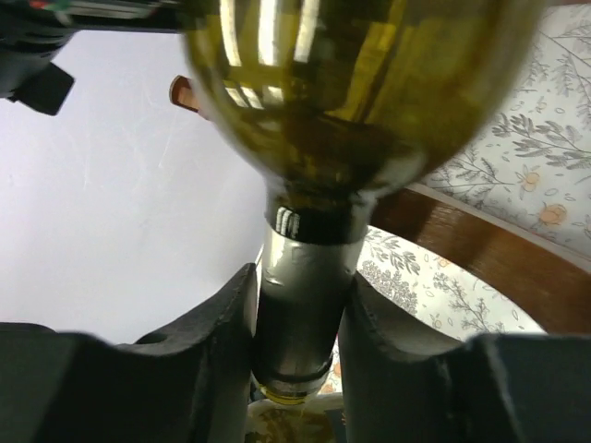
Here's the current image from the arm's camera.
How far is the spot at 142,295 from me, looking through this camera?
(A) 405 mm (B) 738 mm
B
How far is the spot at 265,279 from me, looking through this camera?
(A) 161 mm (B) 113 mm
B
How far is the spot at 361,361 from me, looking through this camera?
(A) 42 mm (B) 72 mm
B
